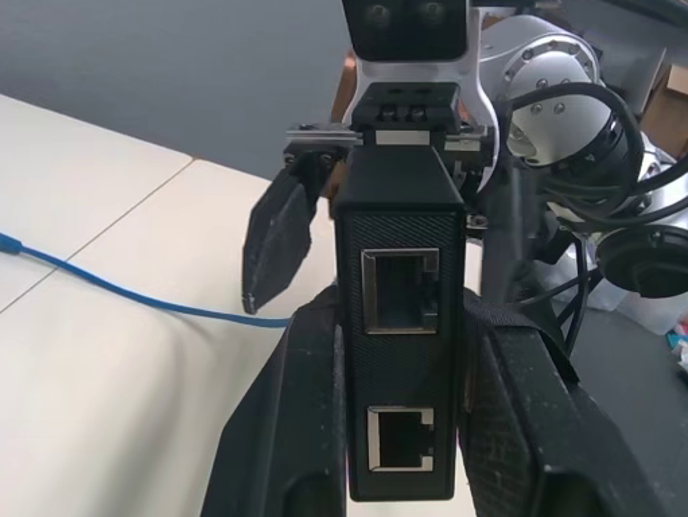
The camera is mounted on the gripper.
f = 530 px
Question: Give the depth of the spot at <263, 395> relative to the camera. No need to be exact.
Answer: 7cm

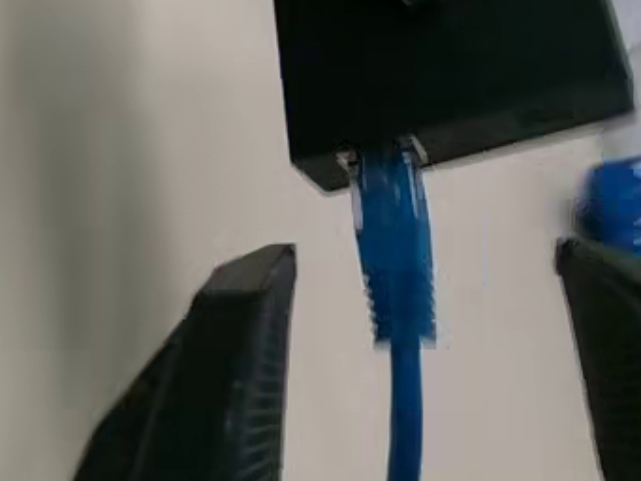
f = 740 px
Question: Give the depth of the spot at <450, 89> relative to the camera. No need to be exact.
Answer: 14cm

